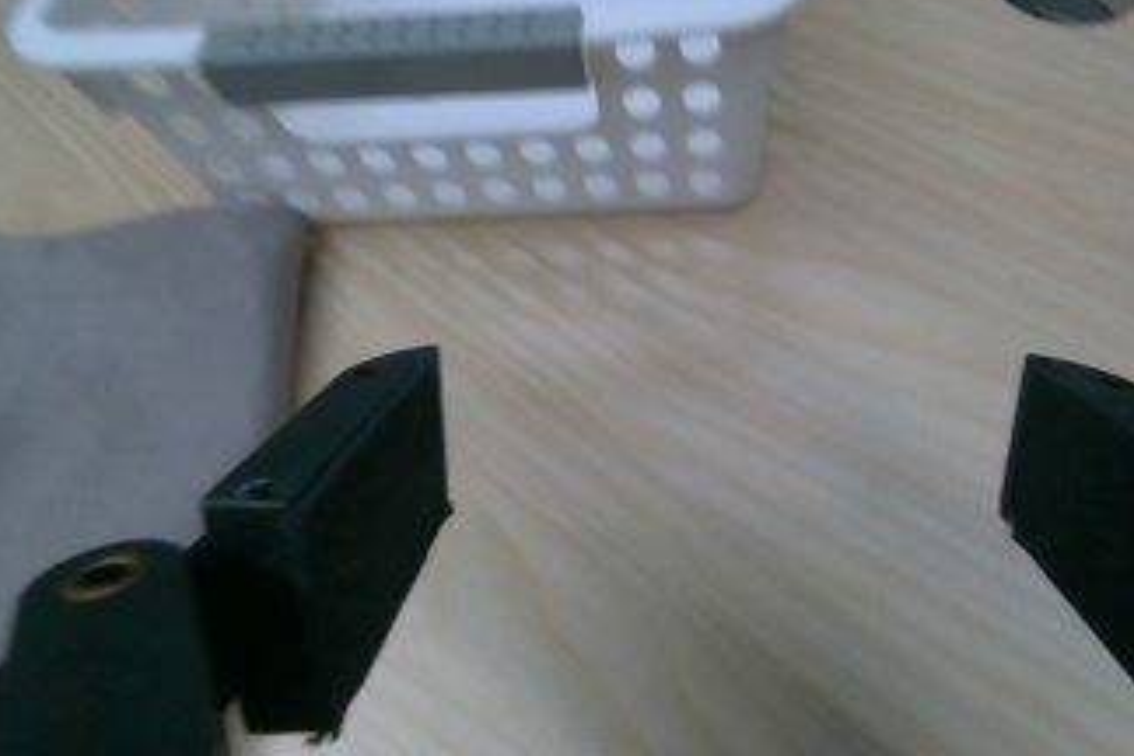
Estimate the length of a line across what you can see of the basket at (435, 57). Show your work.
Actual span ≈ 15.3 cm
Opposite edges: (54, 68), (775, 68)
Span in the image = 775 - 54 = 721 px
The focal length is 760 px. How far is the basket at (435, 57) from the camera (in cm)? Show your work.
Depth = focal length × actual span / span in the image = 760 × 15.3 / 721 = 16.1 cm
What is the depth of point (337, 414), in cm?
7.8
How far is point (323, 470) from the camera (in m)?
0.068
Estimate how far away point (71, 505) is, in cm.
16.7
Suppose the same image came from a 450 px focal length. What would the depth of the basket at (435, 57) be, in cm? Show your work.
Depth = focal length × actual span / span in the image = 450 × 15.3 / 721 = 9.5 cm
